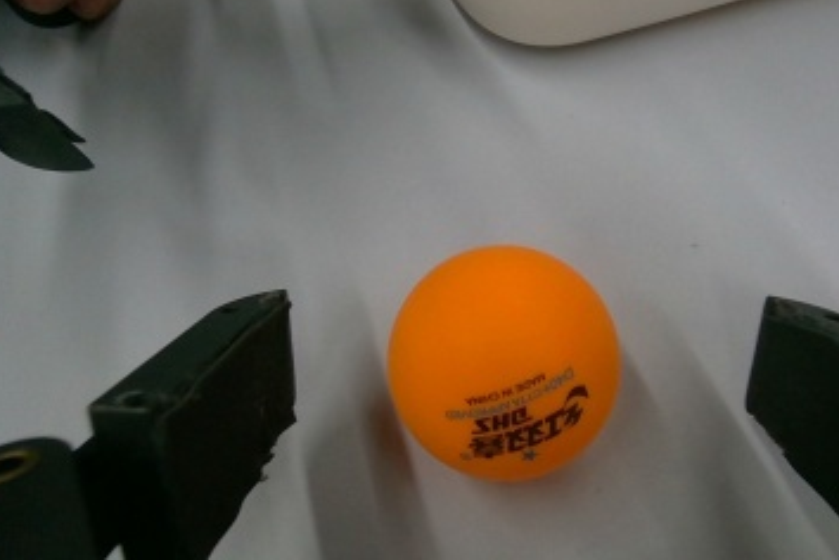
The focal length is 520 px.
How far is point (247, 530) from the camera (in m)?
0.100
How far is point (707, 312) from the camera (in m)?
0.118
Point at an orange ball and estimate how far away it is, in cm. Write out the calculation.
Position in the image: (501, 342)
Edges: (504, 247), (504, 478)
Span in pixels = 478 - 247 = 231 px
Physical span ≈ 3.6 cm
Depth = focal length × physical span / span in pixels = 520 × 3.6 / 231 = 8.1 cm
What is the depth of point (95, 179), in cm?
14.6
